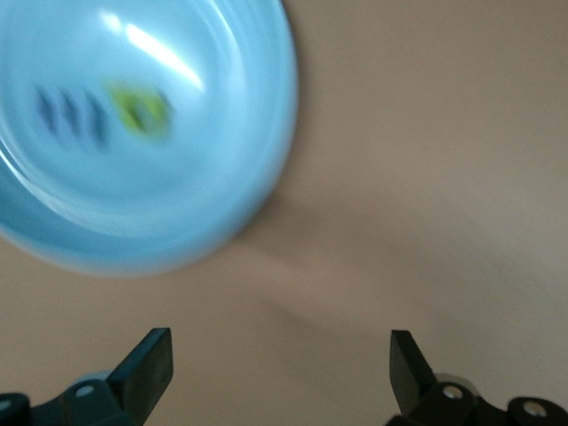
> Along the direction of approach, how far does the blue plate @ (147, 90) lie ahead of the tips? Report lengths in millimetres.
About 47 mm, forward only.
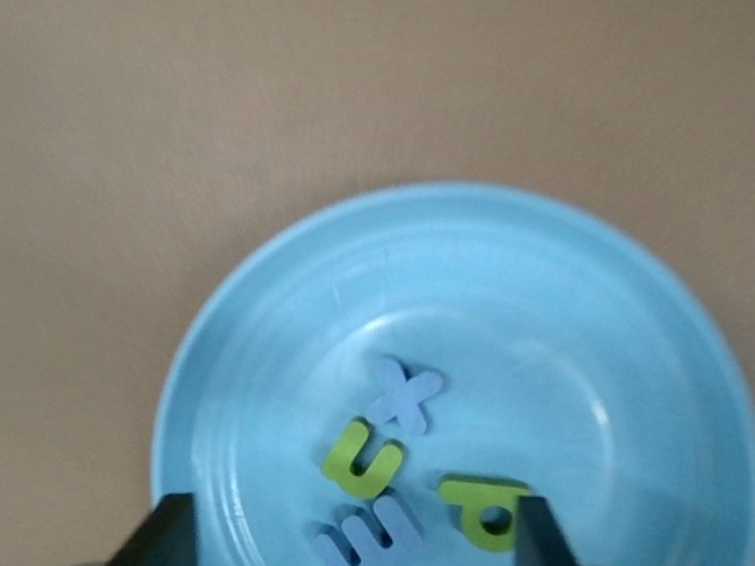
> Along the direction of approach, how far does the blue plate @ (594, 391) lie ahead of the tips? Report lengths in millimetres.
About 58 mm, forward only.
